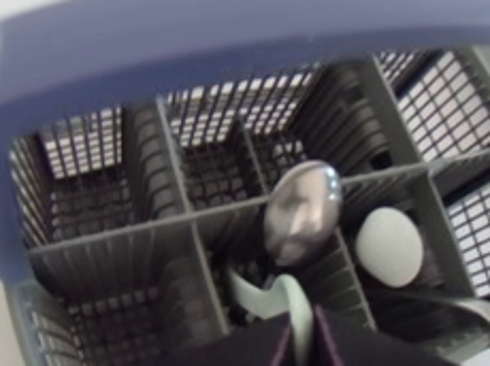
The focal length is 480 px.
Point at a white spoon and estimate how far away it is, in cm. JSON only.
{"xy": [390, 245], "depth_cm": 16.7}
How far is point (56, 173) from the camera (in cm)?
24.5
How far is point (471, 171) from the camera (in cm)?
22.6
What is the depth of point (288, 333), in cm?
8.8
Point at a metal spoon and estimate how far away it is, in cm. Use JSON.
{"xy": [305, 211], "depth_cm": 16.2}
